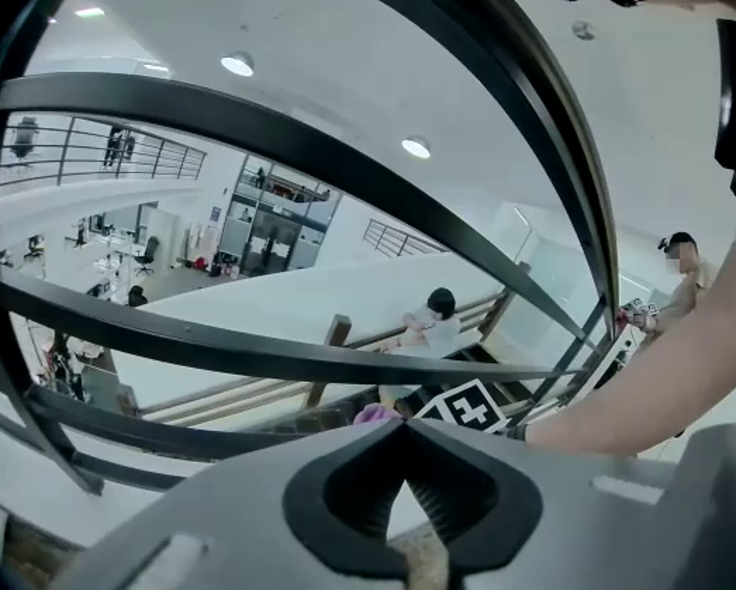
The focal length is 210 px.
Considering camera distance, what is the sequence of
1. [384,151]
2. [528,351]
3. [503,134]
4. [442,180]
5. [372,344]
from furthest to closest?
[384,151] → [442,180] → [528,351] → [503,134] → [372,344]

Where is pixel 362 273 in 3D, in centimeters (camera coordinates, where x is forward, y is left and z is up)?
(182.7, 5.0, 18.2)

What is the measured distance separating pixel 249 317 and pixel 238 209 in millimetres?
6371

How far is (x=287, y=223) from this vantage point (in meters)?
7.033

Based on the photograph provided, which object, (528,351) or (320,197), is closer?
(528,351)

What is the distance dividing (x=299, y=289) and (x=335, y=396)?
1254 millimetres

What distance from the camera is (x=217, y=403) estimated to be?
1809 millimetres

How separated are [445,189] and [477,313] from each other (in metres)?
3.064

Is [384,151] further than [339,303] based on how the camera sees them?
Yes

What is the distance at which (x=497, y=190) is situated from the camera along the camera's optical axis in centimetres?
274.5

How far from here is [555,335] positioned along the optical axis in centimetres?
299.6

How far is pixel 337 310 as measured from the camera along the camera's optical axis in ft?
6.187

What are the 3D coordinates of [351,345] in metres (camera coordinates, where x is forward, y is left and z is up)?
(2.026, 0.170, -0.488)

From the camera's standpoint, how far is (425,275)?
2.020 metres

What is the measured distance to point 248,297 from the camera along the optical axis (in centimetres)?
162.4

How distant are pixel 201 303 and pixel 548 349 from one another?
502.7 centimetres

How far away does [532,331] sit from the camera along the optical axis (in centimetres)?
341.5

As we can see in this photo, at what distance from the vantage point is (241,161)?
18.407ft

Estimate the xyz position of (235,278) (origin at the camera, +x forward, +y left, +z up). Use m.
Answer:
(6.824, 4.501, 0.627)

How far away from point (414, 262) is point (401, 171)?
480.7 centimetres

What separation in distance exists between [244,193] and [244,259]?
217.3cm

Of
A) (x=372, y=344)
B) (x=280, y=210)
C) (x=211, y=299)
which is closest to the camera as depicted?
(x=211, y=299)

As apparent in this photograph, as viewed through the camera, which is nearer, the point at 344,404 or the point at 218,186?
the point at 344,404
